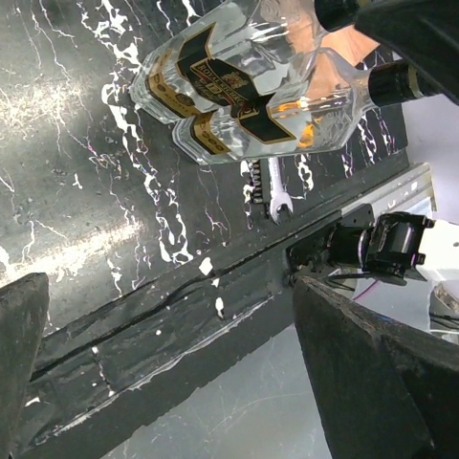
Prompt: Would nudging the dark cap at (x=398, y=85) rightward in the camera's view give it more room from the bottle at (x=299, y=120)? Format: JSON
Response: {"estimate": "yes"}

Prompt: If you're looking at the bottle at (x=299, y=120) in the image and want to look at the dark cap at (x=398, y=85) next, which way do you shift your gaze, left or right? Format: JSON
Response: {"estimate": "right"}

